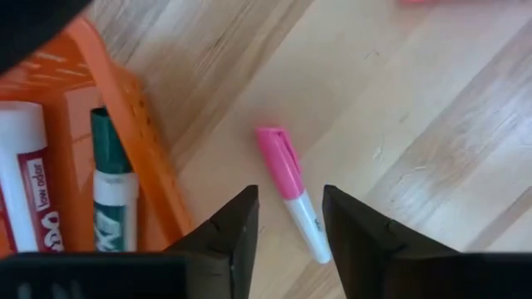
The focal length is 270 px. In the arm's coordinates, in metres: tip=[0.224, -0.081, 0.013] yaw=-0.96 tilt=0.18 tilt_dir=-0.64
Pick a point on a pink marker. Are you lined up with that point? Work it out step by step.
Pink marker: pixel (278, 150)
Going straight down, the gripper lands at: (282, 180)
Offset right in the picture ≈ -0.003 m
Offset up in the picture ≈ 0.015 m
Picture right, in the arm's axes = (cos(yaw), sin(yaw)) = (cos(-0.96), sin(-0.96)) = (0.574, -0.819)
Picture up, in the arm's axes = (-sin(yaw), cos(yaw)) = (0.819, 0.574)
Move = offset right · picture right + offset up · picture up = -0.003 · (0.574, -0.819) + 0.015 · (0.819, 0.574) = (0.011, 0.011) m
Goal = tip + move = (0.224, -0.081) + (0.011, 0.011) = (0.235, -0.070) m
Length of the move = √(0.011² + 0.011²) = 0.016 m
Lined up (within 0.02 m)? 0.016 < 0.02, so yes
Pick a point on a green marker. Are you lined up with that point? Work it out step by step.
Green marker: pixel (115, 177)
Going straight down, the gripper lands at: (282, 180)
Offset right in the picture ≈ -0.070 m
Offset up in the picture ≈ 0.010 m
Picture right, in the arm's axes = (cos(yaw), sin(yaw)) = (cos(-0.96), sin(-0.96)) = (0.574, -0.819)
Picture up, in the arm's axes = (-sin(yaw), cos(yaw)) = (0.819, 0.574)
Move = offset right · picture right + offset up · picture up = -0.070 · (0.574, -0.819) + 0.010 · (0.819, 0.574) = (-0.032, 0.063) m
Goal = tip + move = (0.224, -0.081) + (-0.032, 0.063) = (0.192, -0.018) m
Length of the move = √((-0.032)² + 0.063²) = 0.071 m
Lined up (within 0.02 m)? 0.071 ≥ 0.02, so no
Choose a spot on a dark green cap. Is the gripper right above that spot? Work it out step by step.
Dark green cap: pixel (111, 160)
Going straight down, the gripper lands at: (282, 180)
Offset right in the picture ≈ -0.070 m
Offset up in the picture ≈ 0.017 m
Picture right, in the arm's axes = (cos(yaw), sin(yaw)) = (cos(-0.96), sin(-0.96)) = (0.574, -0.819)
Picture up, in the arm's axes = (-sin(yaw), cos(yaw)) = (0.819, 0.574)
Move = offset right · picture right + offset up · picture up = -0.070 · (0.574, -0.819) + 0.017 · (0.819, 0.574) = (-0.026, 0.067) m
Goal = tip + move = (0.224, -0.081) + (-0.026, 0.067) = (0.198, -0.014) m
Length of the move = √((-0.026)² + 0.067²) = 0.072 m
Lined up (within 0.02 m)? 0.072 ≥ 0.02, so no
